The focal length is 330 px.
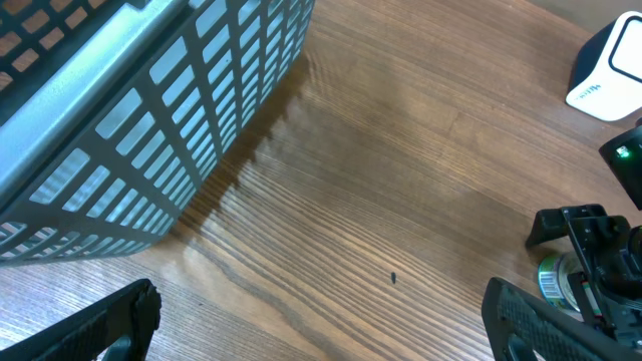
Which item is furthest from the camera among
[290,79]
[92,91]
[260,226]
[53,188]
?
[290,79]

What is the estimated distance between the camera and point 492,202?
428 mm

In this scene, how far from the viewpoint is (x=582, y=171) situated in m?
0.463

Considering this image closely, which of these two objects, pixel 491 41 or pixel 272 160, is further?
pixel 491 41

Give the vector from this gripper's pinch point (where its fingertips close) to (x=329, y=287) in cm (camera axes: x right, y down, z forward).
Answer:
(1.0, 8.5, 27.1)

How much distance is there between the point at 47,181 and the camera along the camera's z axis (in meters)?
0.132

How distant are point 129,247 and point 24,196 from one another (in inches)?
6.87

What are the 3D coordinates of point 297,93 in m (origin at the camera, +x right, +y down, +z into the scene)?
(-0.032, -0.119, 0.439)

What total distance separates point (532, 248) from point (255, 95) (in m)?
0.390

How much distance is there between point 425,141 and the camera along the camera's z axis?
44.3cm

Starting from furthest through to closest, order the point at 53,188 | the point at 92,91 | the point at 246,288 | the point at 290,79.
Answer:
the point at 290,79 → the point at 246,288 → the point at 53,188 → the point at 92,91

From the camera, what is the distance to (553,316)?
69mm

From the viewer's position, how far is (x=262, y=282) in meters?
0.359

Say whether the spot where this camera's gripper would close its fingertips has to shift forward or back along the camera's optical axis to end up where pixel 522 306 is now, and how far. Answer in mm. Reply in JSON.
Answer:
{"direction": "back", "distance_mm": 19}

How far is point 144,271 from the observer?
0.346 m

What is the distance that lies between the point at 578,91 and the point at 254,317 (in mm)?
545

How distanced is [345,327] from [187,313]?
0.169 meters

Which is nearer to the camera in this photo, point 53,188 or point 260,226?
point 53,188

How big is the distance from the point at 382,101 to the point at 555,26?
363 mm

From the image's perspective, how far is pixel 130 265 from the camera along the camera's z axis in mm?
346

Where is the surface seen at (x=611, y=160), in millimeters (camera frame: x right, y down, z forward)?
(239, -17, 265)

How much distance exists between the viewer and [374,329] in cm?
35.9

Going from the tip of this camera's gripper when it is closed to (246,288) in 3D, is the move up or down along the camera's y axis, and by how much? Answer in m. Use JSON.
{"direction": "down", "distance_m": 0.083}

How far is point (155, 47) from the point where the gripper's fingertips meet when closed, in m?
0.110

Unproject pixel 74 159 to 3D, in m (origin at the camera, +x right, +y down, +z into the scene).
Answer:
(-0.108, -0.009, 0.140)

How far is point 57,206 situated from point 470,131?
0.462 metres

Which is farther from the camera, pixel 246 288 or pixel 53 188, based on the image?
pixel 246 288
